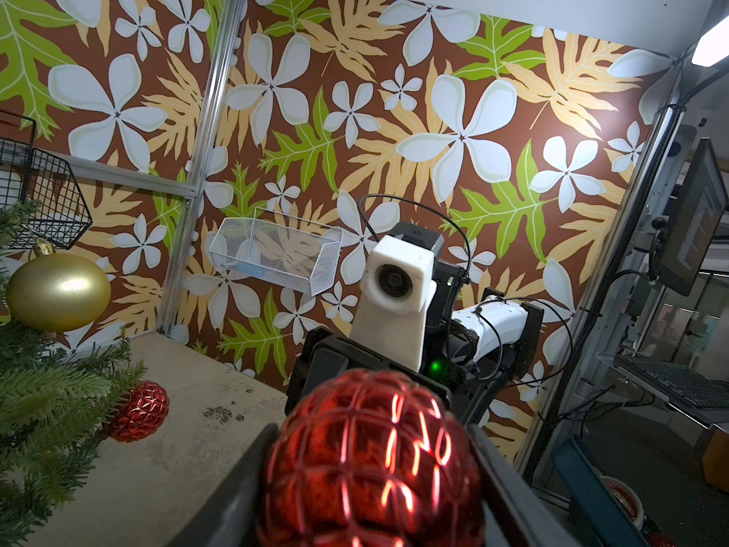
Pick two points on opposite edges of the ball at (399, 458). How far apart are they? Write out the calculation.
Actual span ~ 4.7 cm
Opposite edges: (269, 458), (474, 458)
Span in the image = 474 - 269 = 205 px
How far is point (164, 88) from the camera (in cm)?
70.3
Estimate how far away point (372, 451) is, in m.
0.062
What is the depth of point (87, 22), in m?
0.533
